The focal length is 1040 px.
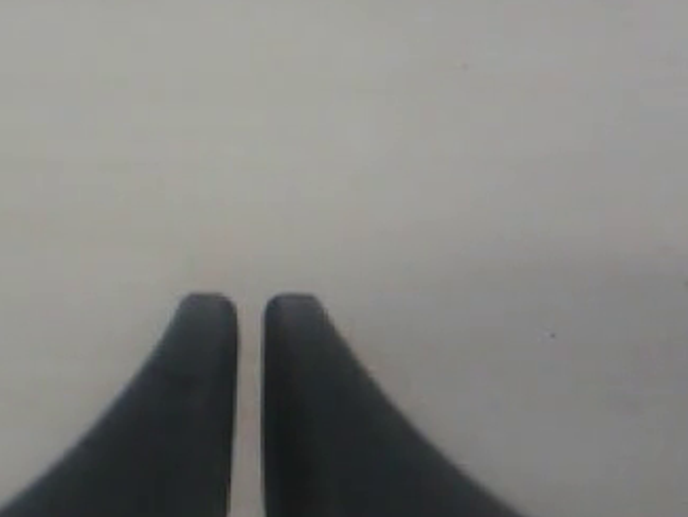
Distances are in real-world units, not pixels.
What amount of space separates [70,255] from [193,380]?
0.33m

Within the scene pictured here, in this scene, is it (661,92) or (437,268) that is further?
(661,92)

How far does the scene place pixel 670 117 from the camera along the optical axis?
0.51 metres

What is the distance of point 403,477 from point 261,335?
1.26 inches

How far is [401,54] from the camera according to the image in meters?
0.55

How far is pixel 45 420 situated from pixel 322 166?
175 millimetres

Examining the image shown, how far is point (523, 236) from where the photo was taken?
437mm

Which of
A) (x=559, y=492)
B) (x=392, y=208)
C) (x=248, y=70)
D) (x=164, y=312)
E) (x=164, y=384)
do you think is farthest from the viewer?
(x=248, y=70)

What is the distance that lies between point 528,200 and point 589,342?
0.08 meters

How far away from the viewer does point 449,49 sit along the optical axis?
0.55 metres

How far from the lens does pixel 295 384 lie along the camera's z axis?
95mm

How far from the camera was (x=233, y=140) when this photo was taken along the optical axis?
0.48m

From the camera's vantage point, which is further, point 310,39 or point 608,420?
point 310,39

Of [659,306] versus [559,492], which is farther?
[659,306]

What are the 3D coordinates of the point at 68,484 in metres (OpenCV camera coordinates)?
(-0.020, 0.016, 0.077)

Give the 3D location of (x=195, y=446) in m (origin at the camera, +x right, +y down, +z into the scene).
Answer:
(-0.012, 0.014, 0.083)

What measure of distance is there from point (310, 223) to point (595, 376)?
0.13 metres

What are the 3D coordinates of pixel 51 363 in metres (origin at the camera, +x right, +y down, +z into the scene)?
(-0.103, 0.037, 0.368)

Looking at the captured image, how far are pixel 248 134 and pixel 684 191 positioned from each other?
0.19 meters

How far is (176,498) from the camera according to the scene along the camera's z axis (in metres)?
0.07

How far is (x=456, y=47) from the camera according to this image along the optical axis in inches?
21.76

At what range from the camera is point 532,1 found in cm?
60.1

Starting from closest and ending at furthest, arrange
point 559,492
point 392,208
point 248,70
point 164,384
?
point 164,384, point 559,492, point 392,208, point 248,70
